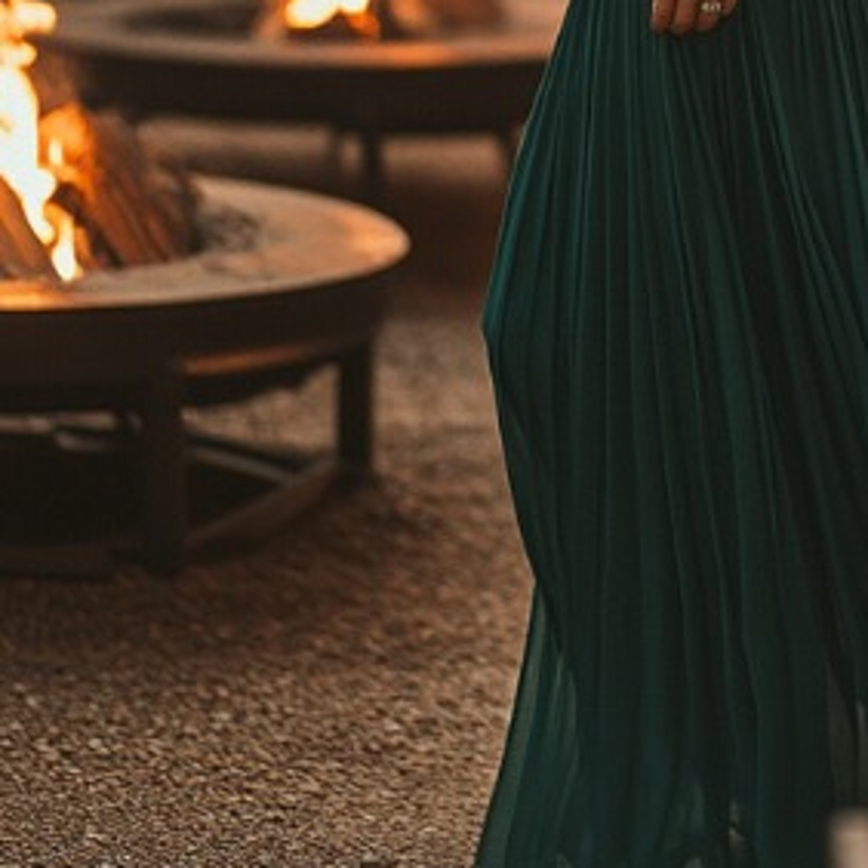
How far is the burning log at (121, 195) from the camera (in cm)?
747.5
